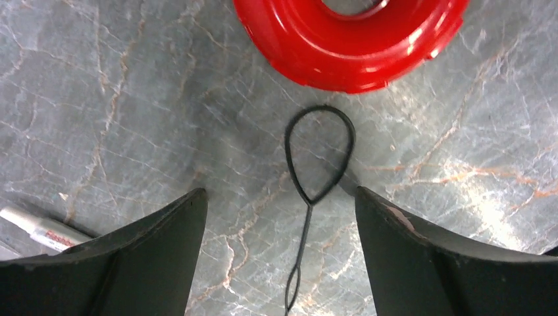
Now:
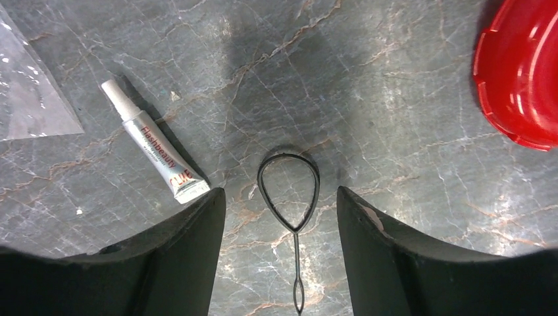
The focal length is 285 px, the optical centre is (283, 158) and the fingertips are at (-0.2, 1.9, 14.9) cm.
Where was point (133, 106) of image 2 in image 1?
[34, 218]
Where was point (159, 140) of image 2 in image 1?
[68, 236]
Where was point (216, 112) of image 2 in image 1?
[100, 193]
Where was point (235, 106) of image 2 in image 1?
[110, 181]
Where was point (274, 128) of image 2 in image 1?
[150, 184]
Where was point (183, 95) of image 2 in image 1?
[68, 192]
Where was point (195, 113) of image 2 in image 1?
[87, 201]
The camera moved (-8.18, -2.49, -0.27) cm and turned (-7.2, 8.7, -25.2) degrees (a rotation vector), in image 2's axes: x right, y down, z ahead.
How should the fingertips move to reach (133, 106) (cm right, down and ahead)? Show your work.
Match in image 1: (34, 218)
Lens distortion: small
Corrected for the turn = (34, 218) rotated by (7.2, -8.7, 25.2) degrees = (-50, 48)
Shift in x = -50 − 133 = -183 px
Pixels from centre = -50 − 283 = -333 px
Depth = (focal length × move right − pixels from centre × move ahead) / shift = (285 × (-8.18) − (-333) × (-0.27)) / (-183) = (-2331.3 − 89.91) / (-183) = -2421.21 / (-183) = 13.2 cm
Right of the camera = (x − centre x) × depth / focal length = (133 − 283) × 13.2 / 285 = -6.9 cm
Down from the camera = (y − centre y) × depth / focal length = (106 − 158) × 13.2 / 285 = -2.4 cm
From the fingertips = (right, down, depth) − fingertips = (-6.9, -2.4, 13.2) − (-0.2, 1.9, 14.9) = (-6.7, -4.3, -1.7) cm
Between the fingers? no
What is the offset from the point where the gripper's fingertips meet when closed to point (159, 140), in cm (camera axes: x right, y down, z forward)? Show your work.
Match in image 1: (68, 236)
Lens distortion: small
Corrected for the turn = (68, 236) rotated by (7.2, -8.7, 25.2) degrees = (-14, 86)
Shift in x = -14 − 159 = -173 px
Pixels from centre = -14 − 283 = -297 px
Depth = (focal length × move right − pixels from centre × move ahead) / shift = (285 × (-8.18) − (-297) × (-0.27)) / (-173) = (-2331.3 − 80.19) / (-173) = -2411.49 / (-173) = 13.9 cm
Right of the camera = (x − centre x) × depth / focal length = (159 − 283) × 13.9 / 285 = -6.0 cm
Down from the camera = (y − centre y) × depth / focal length = (140 − 158) × 13.9 / 285 = -0.9 cm
From the fingertips = (right, down, depth) − fingertips = (-6.0, -0.9, 13.9) − (-0.2, 1.9, 14.9) = (-5.8, -2.8, -1.0) cm
Between the fingers? no
